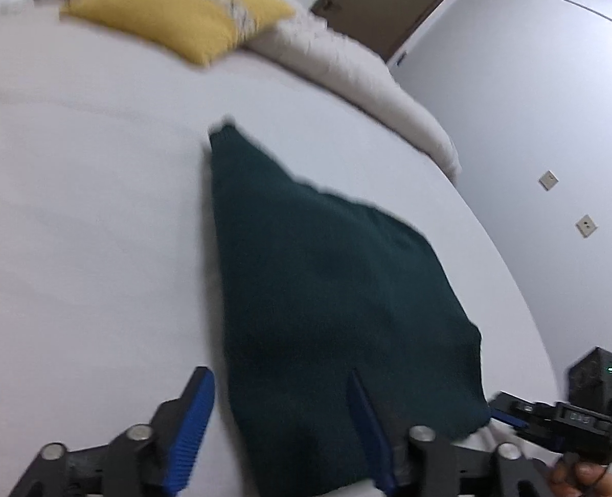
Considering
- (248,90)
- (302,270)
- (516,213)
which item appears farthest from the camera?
(516,213)

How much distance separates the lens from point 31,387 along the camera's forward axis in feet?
0.311

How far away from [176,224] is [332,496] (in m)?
0.215

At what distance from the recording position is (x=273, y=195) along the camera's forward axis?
0.219 m

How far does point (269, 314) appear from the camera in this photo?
0.522 ft

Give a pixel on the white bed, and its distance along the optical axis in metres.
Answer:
(24, 244), 0.137 metres

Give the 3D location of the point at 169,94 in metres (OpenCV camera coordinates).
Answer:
(-0.178, -0.216, 0.362)

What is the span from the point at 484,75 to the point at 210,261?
231.9 cm

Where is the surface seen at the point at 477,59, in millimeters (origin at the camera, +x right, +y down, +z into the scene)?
(1270, -1425, 1749)

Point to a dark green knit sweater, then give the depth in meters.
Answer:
(331, 295), 0.185 meters

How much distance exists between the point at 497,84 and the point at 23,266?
232.7 cm

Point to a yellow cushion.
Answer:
(178,24)

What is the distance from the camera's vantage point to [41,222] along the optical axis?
15.4 cm

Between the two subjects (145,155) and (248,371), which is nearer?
(248,371)

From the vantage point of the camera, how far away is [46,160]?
186mm

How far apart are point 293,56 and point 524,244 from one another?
50.91 inches

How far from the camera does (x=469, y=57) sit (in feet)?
5.970

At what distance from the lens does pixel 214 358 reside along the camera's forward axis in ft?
0.554

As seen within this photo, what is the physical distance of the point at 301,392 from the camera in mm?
144

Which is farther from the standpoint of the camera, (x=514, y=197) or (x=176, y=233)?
(x=514, y=197)

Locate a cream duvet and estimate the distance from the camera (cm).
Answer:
(346,65), 80.7 cm
